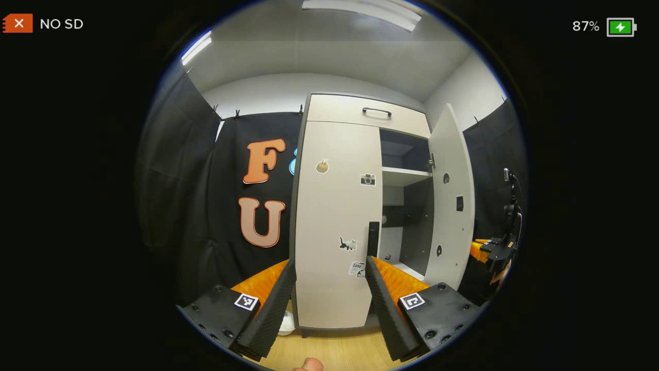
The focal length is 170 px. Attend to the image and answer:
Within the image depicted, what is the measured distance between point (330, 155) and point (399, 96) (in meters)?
2.316

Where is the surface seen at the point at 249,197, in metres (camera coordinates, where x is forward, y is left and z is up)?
(1.093, 0.566, -0.077)

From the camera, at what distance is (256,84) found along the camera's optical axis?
5.805 ft

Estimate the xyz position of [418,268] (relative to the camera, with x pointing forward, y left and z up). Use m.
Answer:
(0.525, -0.371, -0.376)

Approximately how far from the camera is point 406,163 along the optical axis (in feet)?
2.289

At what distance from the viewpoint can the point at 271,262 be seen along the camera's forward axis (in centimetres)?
103.4

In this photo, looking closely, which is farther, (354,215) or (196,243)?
(196,243)

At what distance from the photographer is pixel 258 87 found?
176.0 centimetres

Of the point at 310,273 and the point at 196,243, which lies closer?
the point at 310,273

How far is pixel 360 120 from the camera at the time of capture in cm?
50.5

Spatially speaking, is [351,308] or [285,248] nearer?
[351,308]

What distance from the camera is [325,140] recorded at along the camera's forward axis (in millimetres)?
492

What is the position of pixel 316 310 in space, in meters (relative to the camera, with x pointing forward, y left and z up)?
(0.428, 0.042, -0.497)

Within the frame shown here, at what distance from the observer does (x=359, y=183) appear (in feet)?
1.558

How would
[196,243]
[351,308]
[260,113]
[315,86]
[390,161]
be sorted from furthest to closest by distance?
[315,86] > [260,113] > [196,243] > [390,161] > [351,308]

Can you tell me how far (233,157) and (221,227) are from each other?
67.1cm

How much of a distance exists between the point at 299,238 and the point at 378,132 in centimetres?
44.8

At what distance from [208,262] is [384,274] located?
152.7 cm

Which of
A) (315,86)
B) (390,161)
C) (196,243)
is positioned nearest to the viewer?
(390,161)

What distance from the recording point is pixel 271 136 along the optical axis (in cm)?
116.7

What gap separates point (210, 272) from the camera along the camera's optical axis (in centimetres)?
96.1

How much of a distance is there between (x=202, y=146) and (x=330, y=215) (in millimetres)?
1430

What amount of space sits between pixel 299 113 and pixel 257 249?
48.28 inches
